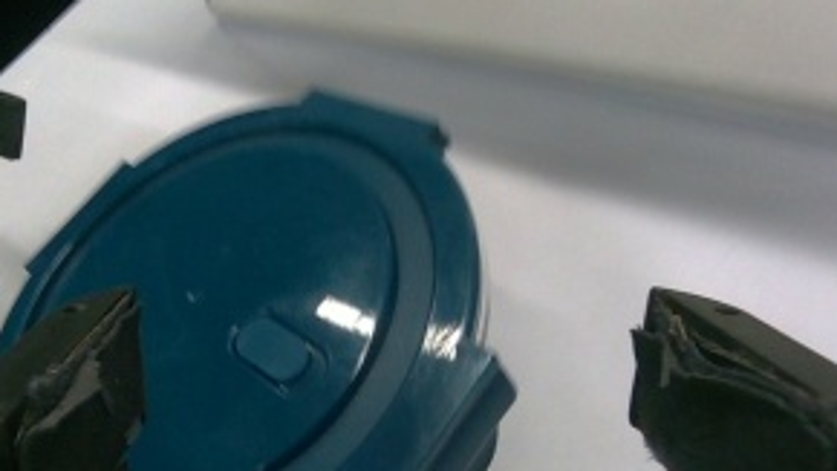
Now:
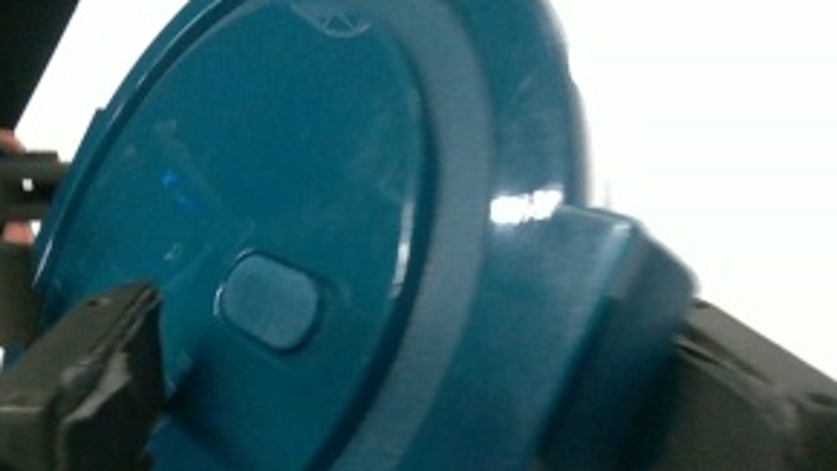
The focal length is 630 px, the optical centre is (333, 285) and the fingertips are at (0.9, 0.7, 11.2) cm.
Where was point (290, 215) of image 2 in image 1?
[295, 296]
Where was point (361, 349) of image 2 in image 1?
[334, 391]
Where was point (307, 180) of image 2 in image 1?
[307, 280]
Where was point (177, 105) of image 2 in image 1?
[189, 194]
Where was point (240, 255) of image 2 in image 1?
[256, 314]
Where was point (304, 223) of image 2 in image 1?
[305, 305]
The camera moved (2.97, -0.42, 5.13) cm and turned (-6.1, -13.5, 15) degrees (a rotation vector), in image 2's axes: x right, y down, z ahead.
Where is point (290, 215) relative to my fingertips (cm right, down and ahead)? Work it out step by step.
In image 1: (295, 296)
Lens distortion: small
Corrected for the turn = (295, 296) rotated by (6.1, 13.5, -15) degrees = (439, 219)
Parallax in x = 439 − 290 = 149 px
Pixels from centre = 439 − 333 = 106 px
Depth = (focal length × move right − pixels from centre × move ahead) / parallax = (630 × 2.97 − 106 × 5.13) / 149 = (1871.1 − 543.78) / 149 = 1327.32 / 149 = 8.9 cm
Right of the camera = (x − centre x) × depth / focal length = (290 − 333) × 8.9 / 630 = -0.6 cm
Down from the camera = (y − centre y) × depth / focal length = (215 − 285) × 8.9 / 630 = -1.0 cm
Offset = (right, down, depth) − fingertips = (-0.6, -1.0, 8.9) − (0.9, 0.7, 11.2) = (-1.5, -1.7, -2.3) cm
Between the fingers? no
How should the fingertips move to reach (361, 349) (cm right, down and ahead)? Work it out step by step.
In image 1: (334, 391)
Lens distortion: small
Corrected for the turn = (334, 391) rotated by (6.1, 13.5, -15) degrees = (502, 302)
Parallax in x = 502 − 361 = 141 px
Pixels from centre = 502 − 333 = 169 px
Depth = (focal length × move right − pixels from centre × move ahead) / parallax = (630 × 2.97 − 169 × 5.13) / 141 = (1871.1 − 866.97) / 141 = 1004.13 / 141 = 7.1 cm
Right of the camera = (x − centre x) × depth / focal length = (361 − 333) × 7.1 / 630 = 0.3 cm
Down from the camera = (y − centre y) × depth / focal length = (349 − 285) × 7.1 / 630 = 0.7 cm
Offset = (right, down, depth) − fingertips = (0.3, 0.7, 7.1) − (0.9, 0.7, 11.2) = (-0.6, 0.0, -4.1) cm
Between the fingers? maybe
